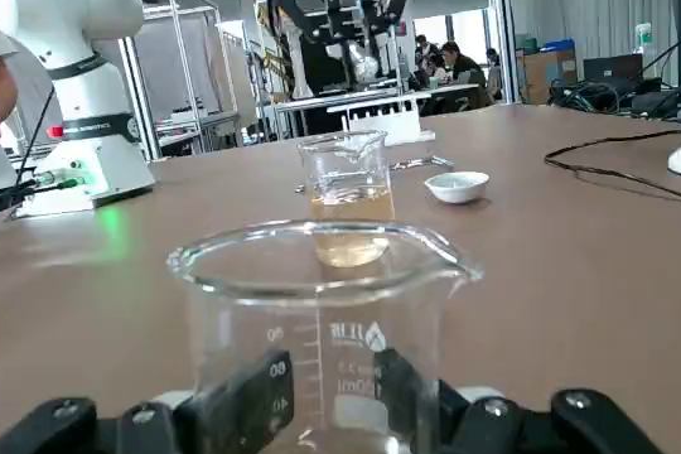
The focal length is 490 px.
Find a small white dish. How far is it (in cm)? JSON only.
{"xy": [455, 187], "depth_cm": 50.4}
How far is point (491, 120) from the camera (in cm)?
120.5
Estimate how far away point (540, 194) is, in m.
0.515
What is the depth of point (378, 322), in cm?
11.0
